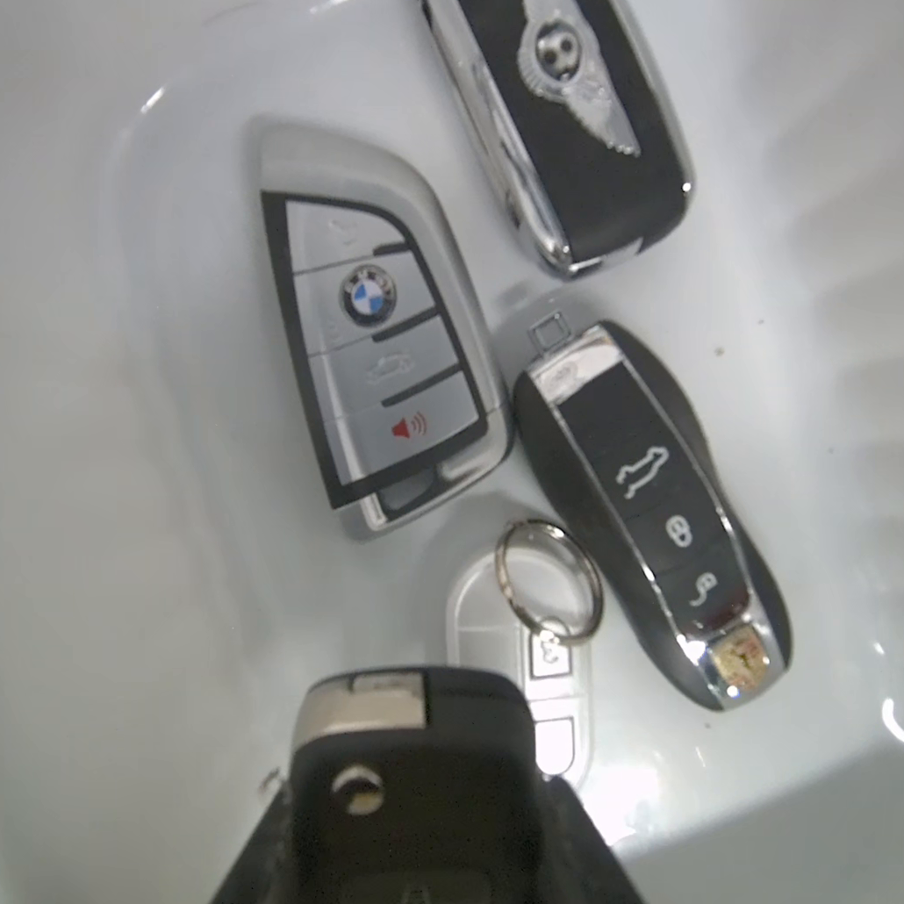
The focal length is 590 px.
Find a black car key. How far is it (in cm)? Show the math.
Pixel: (417, 828)
Edges: (293, 828), (540, 828)
Size in pixels = 540 − 293 = 247 px
Real size ≈ 3.1 cm
Depth = focal length × real size ÷ size in pixels = 590 × 3.1 ÷ 247 = 7.4 cm
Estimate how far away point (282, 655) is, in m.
0.134
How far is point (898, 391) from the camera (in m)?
0.114
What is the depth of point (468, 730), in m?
0.072
